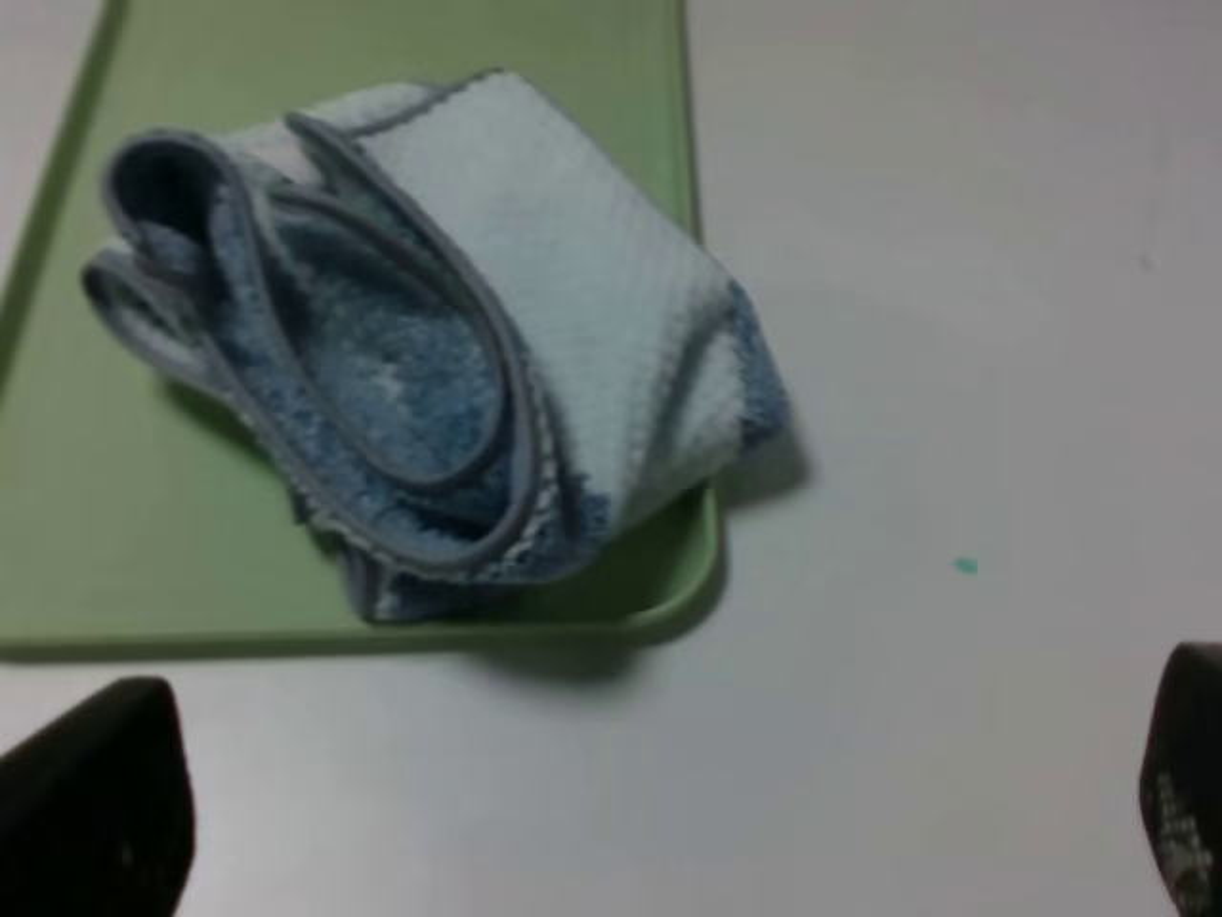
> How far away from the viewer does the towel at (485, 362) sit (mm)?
Relative to the camera, the towel at (485, 362) sits at a depth of 347 mm.
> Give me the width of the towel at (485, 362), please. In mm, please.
The true width of the towel at (485, 362) is 183 mm.
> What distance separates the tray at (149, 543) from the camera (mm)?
Seen from the camera, the tray at (149, 543) lies at a depth of 396 mm.
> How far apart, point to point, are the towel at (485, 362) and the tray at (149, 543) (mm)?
In the real scene, the towel at (485, 362) and the tray at (149, 543) are separated by 141 mm, point to point.
